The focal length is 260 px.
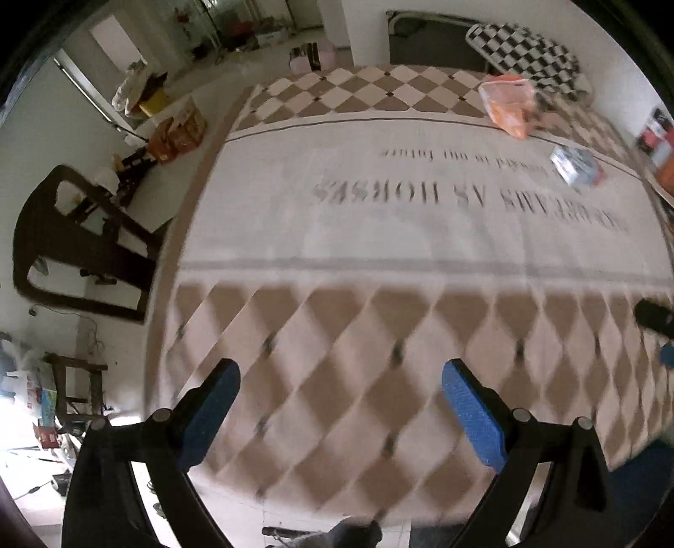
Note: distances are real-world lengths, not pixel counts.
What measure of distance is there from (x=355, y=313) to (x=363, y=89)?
1.183 ft

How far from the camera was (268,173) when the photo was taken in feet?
0.97

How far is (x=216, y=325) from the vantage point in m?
0.24

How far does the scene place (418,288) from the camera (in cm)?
21.5

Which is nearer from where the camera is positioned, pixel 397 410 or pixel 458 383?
pixel 458 383

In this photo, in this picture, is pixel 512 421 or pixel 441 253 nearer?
pixel 512 421

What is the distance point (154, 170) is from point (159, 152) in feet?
0.82

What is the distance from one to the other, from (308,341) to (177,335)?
16.4 centimetres

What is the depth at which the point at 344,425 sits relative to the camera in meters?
0.19

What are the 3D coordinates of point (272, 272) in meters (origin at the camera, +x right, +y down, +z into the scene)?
(-0.063, -0.013, 0.247)

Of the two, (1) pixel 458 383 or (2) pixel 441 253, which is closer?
(1) pixel 458 383

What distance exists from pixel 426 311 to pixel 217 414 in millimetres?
178

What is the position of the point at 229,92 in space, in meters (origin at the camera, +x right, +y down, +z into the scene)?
(-1.009, -1.814, 1.724)

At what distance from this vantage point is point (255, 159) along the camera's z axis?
0.31m

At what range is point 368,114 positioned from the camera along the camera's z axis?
0.982 ft

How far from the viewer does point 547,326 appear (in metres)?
0.18

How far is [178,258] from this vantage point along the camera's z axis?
28.1 centimetres

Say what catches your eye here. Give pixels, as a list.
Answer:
- orange bag [508,103]
